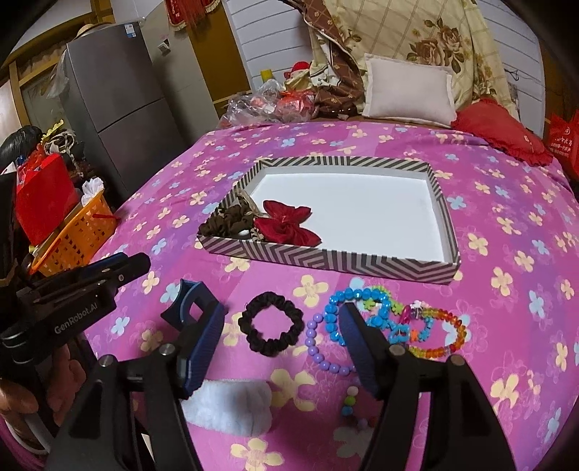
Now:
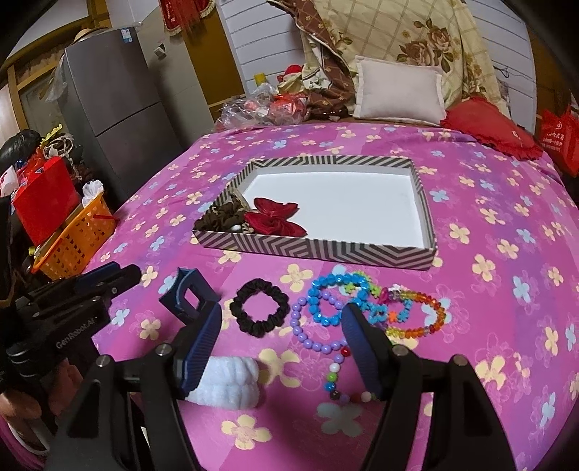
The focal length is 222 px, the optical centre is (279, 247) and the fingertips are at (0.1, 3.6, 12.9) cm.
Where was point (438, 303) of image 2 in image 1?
[459, 320]
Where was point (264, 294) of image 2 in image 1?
[276, 309]
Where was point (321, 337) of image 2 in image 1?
[339, 357]
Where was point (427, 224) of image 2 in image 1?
[448, 234]
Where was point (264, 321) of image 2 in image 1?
[277, 340]
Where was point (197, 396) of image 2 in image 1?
[204, 421]
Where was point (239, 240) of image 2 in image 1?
[248, 247]
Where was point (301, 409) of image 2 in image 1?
[316, 433]
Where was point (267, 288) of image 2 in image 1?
[279, 303]
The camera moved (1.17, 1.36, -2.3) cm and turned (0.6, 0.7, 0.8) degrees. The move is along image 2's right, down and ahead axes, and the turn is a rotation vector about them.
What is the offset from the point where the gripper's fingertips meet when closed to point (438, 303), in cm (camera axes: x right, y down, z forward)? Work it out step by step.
Same point in image 1: (459, 320)
Lens distortion: too large to triangulate
Estimated depth ≈ 17.8 cm
Right of the camera ≈ 16.3 cm
Down from the camera ≈ 5.6 cm
From the fingertips = (right, down, depth) - fingertips = (16.3, 5.6, 17.8) - (0.1, 3.6, 12.9) = (16.2, 2.0, 4.9) cm
Would closing now pinch that exact spot? no
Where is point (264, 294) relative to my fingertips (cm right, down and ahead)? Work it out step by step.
Same point in image 1: (276, 309)
Lens distortion: small
With the camera's turn undone = (276, 309) rotated by (-0.6, -0.7, -0.8) degrees = (274, 312)
Shift in y = 312 - 294 = 18 px
Pixels from centre = 312 - 247 = 65 px
Depth = (focal length × move down - pixels from centre × move ahead) / shift = (222 × 1.36 - 65 × (-2.3)) / 18 = (301.92 - (-149.5)) / 18 = 451.42 / 18 = 25.1 cm
Right of the camera = (x - centre x) × depth / focal length = (264 - 279) × 25.1 / 222 = -1.7 cm
Down from the camera = (y - centre y) × depth / focal length = (294 - 247) × 25.1 / 222 = 5.3 cm
From the fingertips = (right, down, depth) - fingertips = (-1.7, 5.3, 25.1) - (0.1, 3.6, 12.9) = (-1.8, 1.7, 12.2) cm
Would closing now pinch that exact spot? no
